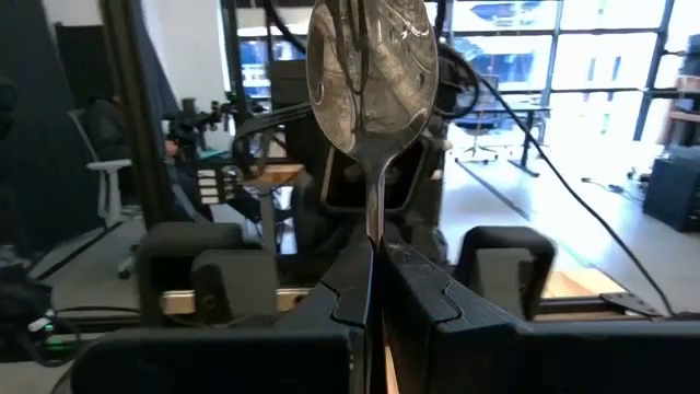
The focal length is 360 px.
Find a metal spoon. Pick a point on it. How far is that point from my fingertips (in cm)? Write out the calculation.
Where the fingertips would meet: pixel (382, 255), depth ≈ 10.9 cm
Metal spoon: pixel (372, 76), depth ≈ 10.0 cm
Forward = object depth − fingertip depth = 10.0 − 10.9 = -0.9 cm
Right of the fingertips ≈ -0.4 cm
Down from the fingertips ≈ -5.2 cm
Total distance = √(forward² + right² + down²) = √((-0.9)² + (-0.4)² + (-5.2)²) = 5.3 cm
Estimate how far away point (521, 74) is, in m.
4.225
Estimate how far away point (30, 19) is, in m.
2.337
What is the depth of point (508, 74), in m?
4.253
